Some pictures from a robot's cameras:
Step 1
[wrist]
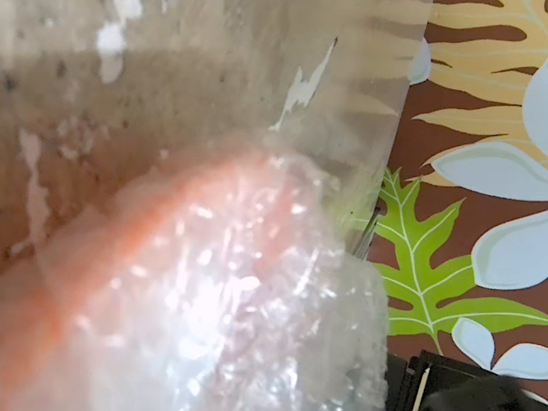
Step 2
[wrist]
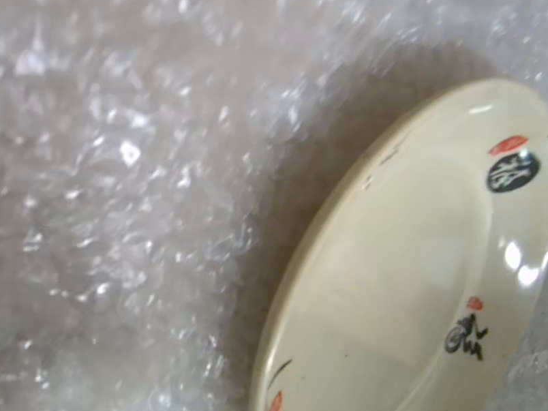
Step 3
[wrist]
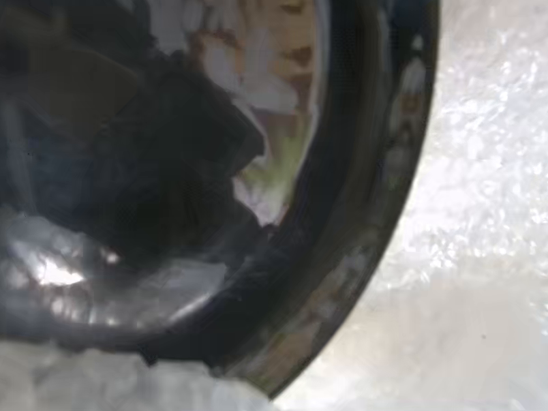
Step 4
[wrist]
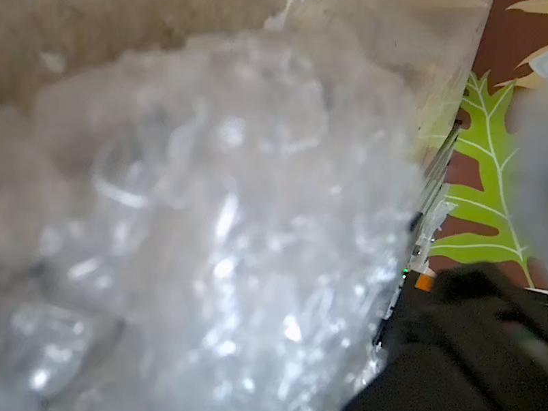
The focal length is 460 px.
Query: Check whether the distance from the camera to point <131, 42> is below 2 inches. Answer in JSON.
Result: {"estimate": false}
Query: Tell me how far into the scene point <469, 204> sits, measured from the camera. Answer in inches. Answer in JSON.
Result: {"estimate_in": 26.1}
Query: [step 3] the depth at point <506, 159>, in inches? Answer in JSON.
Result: {"estimate_in": 8.7}
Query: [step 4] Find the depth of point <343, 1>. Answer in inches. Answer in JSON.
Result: {"estimate_in": 5.6}
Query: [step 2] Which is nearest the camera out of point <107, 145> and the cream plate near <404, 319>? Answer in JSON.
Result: {"estimate": "point <107, 145>"}
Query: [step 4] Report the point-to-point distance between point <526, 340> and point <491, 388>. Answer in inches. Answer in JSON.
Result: {"estimate_in": 0.7}
